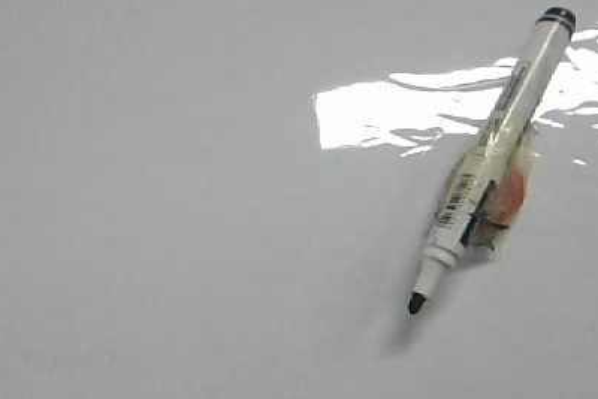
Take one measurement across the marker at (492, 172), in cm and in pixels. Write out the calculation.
True span ~ 12.8 cm
Edge pixels: (431, 296), (573, 13)
Apparent span = sqrt((573 - 431)**2 + (296 - 13)**2) = 317 px
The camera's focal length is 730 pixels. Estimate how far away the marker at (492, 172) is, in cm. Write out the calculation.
Depth = focal length * true span / apparent span = 730 * 12.8 / 317 = 29.5 cm
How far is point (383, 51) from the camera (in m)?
0.32
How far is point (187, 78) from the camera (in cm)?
32.8
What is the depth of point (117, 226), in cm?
31.0
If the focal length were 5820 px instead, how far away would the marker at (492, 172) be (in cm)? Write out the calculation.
Depth = focal length * true span / apparent span = 5820 * 12.8 / 317 = 235.0 cm
